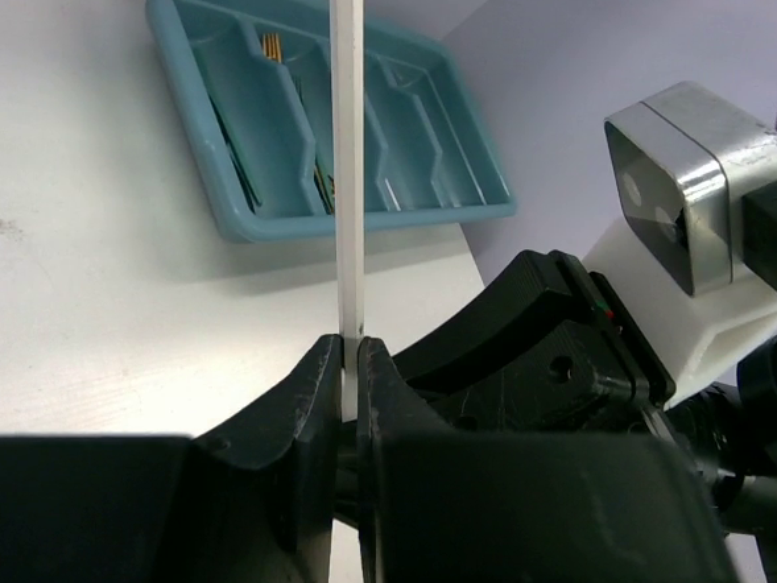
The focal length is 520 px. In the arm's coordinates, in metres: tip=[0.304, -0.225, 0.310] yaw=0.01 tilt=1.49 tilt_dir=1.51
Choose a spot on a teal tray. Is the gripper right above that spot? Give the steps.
Teal tray: pixel (416, 215)
Spot straight below the gripper: (52, 493)
Offset right in the image ~ 0.244 m
Offset up in the image ~ 0.313 m
Image right, in the arm's axes = (cos(yaw), sin(yaw)) = (cos(0.01), sin(0.01)) = (1.000, 0.010)
Image up, in the arm's axes = (-sin(yaw), cos(yaw)) = (-0.010, 1.000)
Move = offset right * image right + offset up * image up = 0.244 * (1.000, 0.010) + 0.313 * (-0.010, 1.000) = (0.241, 0.315) m
Target = tip + move = (0.304, -0.225) + (0.241, 0.315) = (0.545, 0.090) m
Length of the move = sqrt(0.241**2 + 0.315**2) = 0.397 m
Lined up (within 0.02 m)? 0.397 >= 0.02, so no
